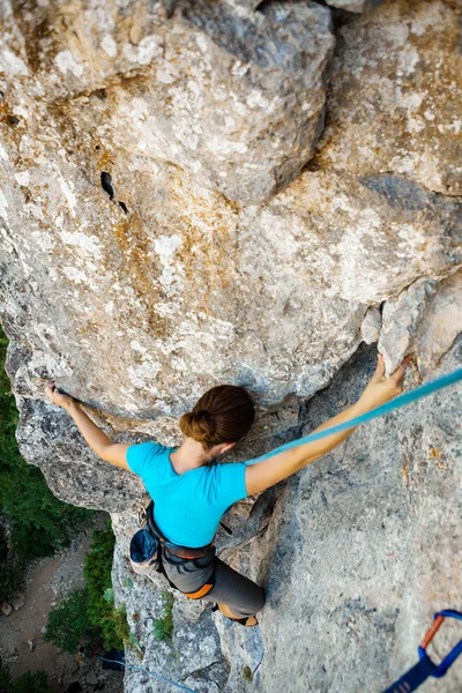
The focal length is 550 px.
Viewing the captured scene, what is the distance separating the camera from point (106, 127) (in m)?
2.88

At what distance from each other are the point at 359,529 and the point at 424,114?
240 centimetres

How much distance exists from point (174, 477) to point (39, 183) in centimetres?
197

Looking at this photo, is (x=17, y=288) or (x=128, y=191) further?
(x=17, y=288)

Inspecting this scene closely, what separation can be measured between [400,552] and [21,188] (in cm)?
304

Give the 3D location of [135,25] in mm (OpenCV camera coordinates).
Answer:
(-389, -1310, 2244)

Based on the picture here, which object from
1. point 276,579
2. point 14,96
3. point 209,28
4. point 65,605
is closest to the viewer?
point 209,28

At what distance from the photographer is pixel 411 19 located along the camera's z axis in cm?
229

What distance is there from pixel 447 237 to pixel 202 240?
1326 millimetres

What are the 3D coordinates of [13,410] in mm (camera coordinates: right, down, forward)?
(-5496, 1618, 13859)

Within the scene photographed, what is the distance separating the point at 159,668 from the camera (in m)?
6.52

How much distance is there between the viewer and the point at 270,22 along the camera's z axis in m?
2.22

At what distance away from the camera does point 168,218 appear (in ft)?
10.4

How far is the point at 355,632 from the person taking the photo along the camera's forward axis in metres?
3.14

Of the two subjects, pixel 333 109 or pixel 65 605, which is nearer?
pixel 333 109

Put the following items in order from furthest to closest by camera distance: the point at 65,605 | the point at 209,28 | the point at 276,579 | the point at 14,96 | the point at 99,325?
the point at 65,605, the point at 276,579, the point at 99,325, the point at 14,96, the point at 209,28

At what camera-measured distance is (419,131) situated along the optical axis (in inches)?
98.6

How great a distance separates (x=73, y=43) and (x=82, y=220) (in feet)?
3.52

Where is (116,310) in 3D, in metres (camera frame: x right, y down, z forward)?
(-0.75, -0.24, 3.60)

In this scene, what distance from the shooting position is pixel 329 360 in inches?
139

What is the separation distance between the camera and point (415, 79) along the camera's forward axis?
238 centimetres

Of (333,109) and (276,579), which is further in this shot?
(276,579)

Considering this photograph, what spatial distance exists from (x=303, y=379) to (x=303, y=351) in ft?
0.75
